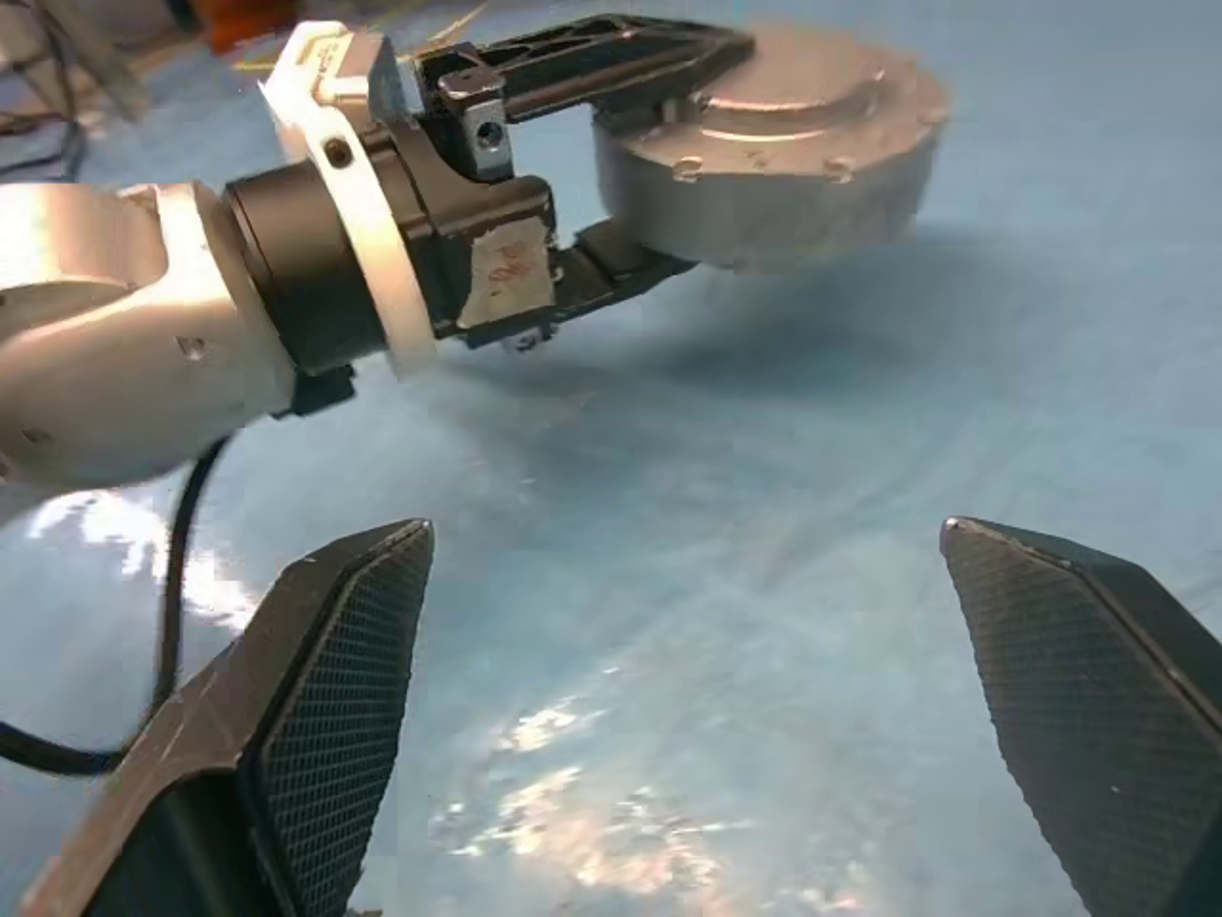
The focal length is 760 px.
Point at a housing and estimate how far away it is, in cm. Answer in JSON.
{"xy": [762, 209], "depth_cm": 16.8}
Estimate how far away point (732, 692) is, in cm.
17.1
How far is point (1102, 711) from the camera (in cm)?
7.1
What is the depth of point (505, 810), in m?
0.17
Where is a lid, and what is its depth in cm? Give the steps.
Location: (802, 86)
Edge pixels: (596, 149), (934, 149)
Size in pixels = 934 - 596 = 338 px
Real size: about 7.9 cm
Depth = focal length * real size / size in pixels = 760 * 7.9 / 338 = 17.8 cm
